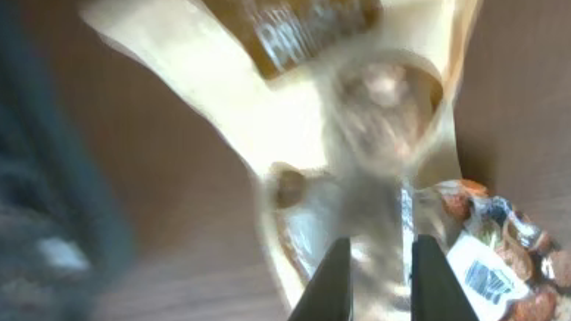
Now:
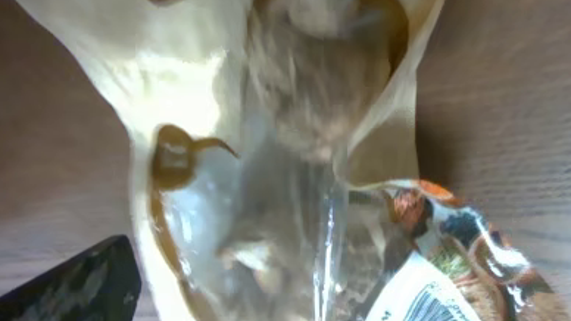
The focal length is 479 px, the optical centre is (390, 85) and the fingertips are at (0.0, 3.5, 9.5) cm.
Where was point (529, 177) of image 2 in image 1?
[546, 169]
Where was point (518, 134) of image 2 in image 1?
[534, 139]
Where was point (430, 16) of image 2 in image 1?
[455, 73]
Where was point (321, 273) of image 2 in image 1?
[400, 251]
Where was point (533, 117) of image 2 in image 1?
[544, 123]
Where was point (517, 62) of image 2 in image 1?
[527, 83]
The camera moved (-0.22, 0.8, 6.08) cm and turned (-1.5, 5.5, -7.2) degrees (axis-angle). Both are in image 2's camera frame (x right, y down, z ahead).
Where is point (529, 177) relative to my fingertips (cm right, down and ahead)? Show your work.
In image 1: (546, 169)
Lens distortion: small
Without the rotation = (546, 169) rotated by (1.5, -5.5, 7.2) degrees = (486, 170)
Shift in x = 486 - 529 = -43 px
Pixels from centre = 486 - 390 = 96 px
Depth = (focal length * move right - pixels from centre * move ahead) / shift = (479 * (-0.22) - 96 * 6.08) / (-43) = (-105.38 - 583.68) / (-43) = -689.06 / (-43) = 16.0 cm
Right of the camera = (x - centre x) * depth / focal length = (529 - 390) * 16.0 / 479 = 4.6 cm
Down from the camera = (y - centre y) * depth / focal length = (177 - 85) * 16.0 / 479 = 3.1 cm
From the fingertips = (right, down, depth) - fingertips = (4.6, 3.1, 16.0) - (0.0, 3.5, 9.5) = (4.6, -0.4, 6.5) cm
Is that point where the fingertips would close? no
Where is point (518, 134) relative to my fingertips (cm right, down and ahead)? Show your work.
In image 1: (534, 139)
Lens distortion: small
Without the rotation = (534, 139) rotated by (1.5, -5.5, 7.2) degrees = (478, 140)
Shift in x = 478 - 518 = -40 px
Pixels from centre = 478 - 390 = 88 px
Depth = (focal length * move right - pixels from centre * move ahead) / shift = (479 * (-0.22) - 88 * 6.08) / (-40) = (-105.38 - 535.04) / (-40) = -640.42 / (-40) = 16.0 cm
Right of the camera = (x - centre x) * depth / focal length = (518 - 390) * 16.0 / 479 = 4.3 cm
Down from the camera = (y - centre y) * depth / focal length = (134 - 85) * 16.0 / 479 = 1.6 cm
From the fingertips = (right, down, depth) - fingertips = (4.3, 1.6, 16.0) - (0.0, 3.5, 9.5) = (4.3, -1.9, 6.5) cm
Is that point where the fingertips would close? no
